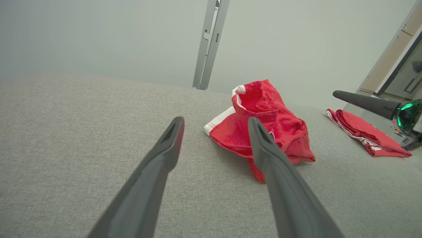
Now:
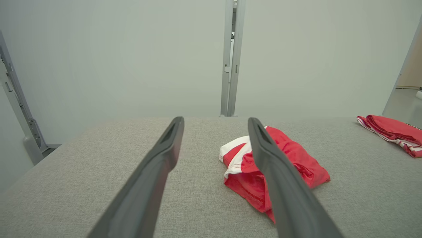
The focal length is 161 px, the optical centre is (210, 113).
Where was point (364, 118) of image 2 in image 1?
[333, 112]
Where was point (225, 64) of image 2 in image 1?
[205, 30]
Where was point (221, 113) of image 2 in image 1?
[194, 85]
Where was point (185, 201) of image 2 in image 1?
hidden
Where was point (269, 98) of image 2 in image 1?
[246, 77]
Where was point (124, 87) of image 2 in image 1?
[76, 34]
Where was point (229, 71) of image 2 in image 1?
[208, 38]
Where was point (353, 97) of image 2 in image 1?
[322, 90]
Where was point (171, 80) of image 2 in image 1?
[139, 36]
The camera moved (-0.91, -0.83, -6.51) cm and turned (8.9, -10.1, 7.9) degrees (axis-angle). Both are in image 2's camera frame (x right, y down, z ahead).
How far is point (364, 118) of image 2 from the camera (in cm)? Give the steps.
Same point in image 1: (333, 112)
Lens distortion: too large to triangulate
Depth by eye ~ 51.3 cm
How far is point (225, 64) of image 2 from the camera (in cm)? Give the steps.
Same point in image 1: (205, 30)
Lens distortion: small
Corrected for the turn = (205, 30) rotated by (-8.9, 10.1, -7.9) degrees = (224, 59)
Disparity in y = 59 - 64 = -5 px, too small to triangulate
Depth by eye ~ 77.9 cm
